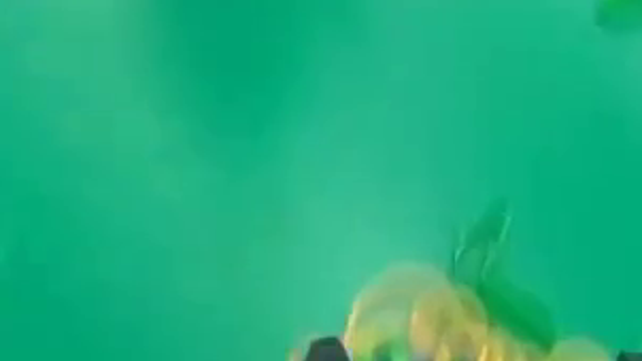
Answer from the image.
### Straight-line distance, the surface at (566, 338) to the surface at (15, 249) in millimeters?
220 mm

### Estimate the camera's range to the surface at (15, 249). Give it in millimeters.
286 mm

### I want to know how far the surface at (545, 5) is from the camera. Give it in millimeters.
377 mm

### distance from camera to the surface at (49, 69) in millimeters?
336 mm

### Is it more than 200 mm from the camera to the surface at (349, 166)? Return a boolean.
true

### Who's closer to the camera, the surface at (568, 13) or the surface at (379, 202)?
the surface at (379, 202)

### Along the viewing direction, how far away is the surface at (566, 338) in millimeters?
268 mm

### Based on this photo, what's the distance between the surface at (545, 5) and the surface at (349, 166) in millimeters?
156 mm

